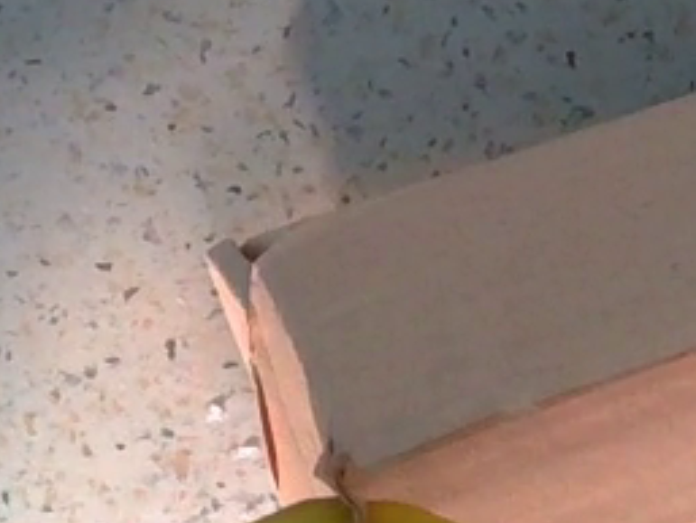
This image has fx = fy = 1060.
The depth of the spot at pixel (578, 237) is 11.0 centimetres.
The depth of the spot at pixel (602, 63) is 22.3 centimetres.
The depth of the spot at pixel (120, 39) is 21.2 centimetres.
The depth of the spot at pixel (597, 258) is 10.6 centimetres.
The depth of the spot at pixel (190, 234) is 21.9 centimetres.
